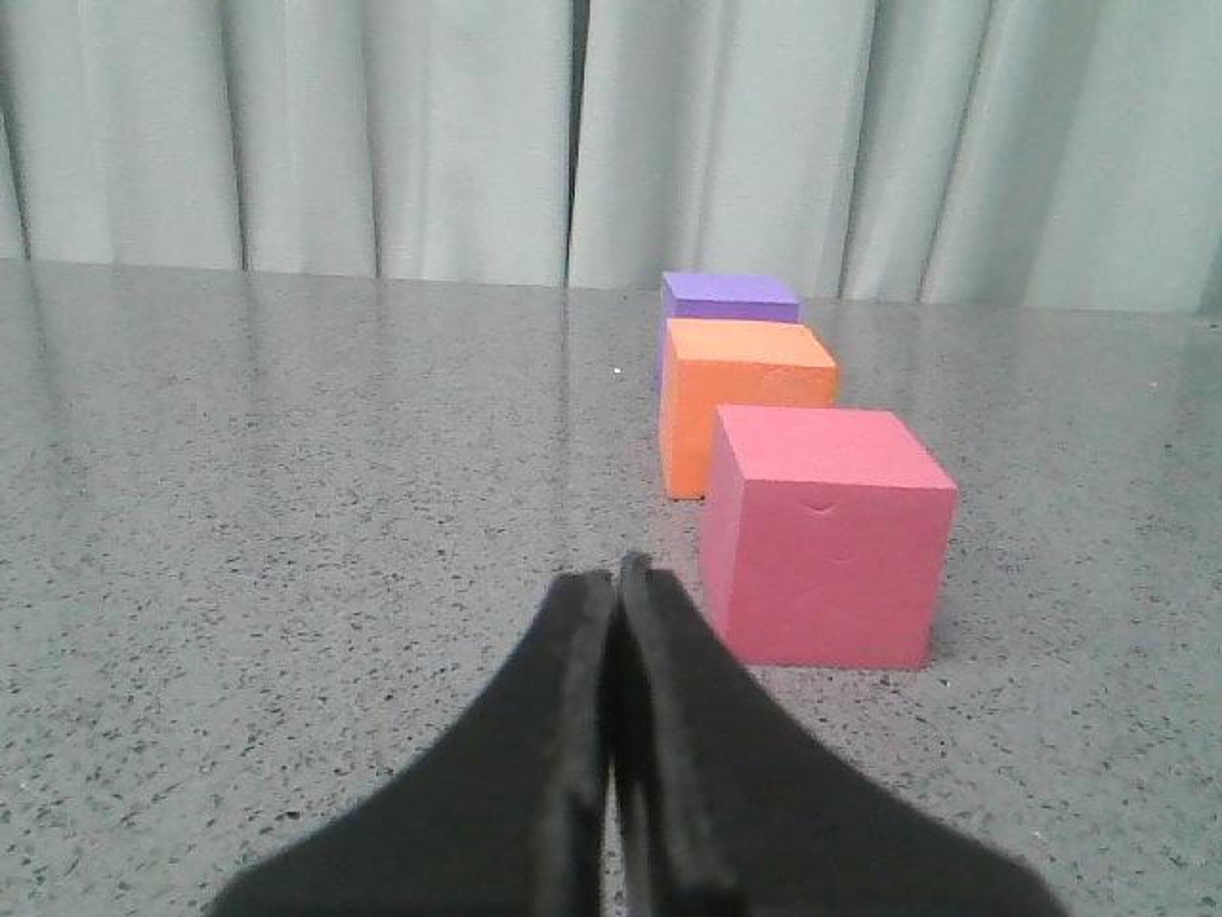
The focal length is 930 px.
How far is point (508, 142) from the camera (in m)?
0.68
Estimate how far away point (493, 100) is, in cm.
67.0
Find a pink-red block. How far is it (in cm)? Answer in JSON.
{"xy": [829, 507], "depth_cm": 25.9}
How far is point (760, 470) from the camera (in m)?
0.26
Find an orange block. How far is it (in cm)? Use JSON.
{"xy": [722, 362], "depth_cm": 36.0}
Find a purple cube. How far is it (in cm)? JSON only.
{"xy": [690, 295], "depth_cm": 45.6}
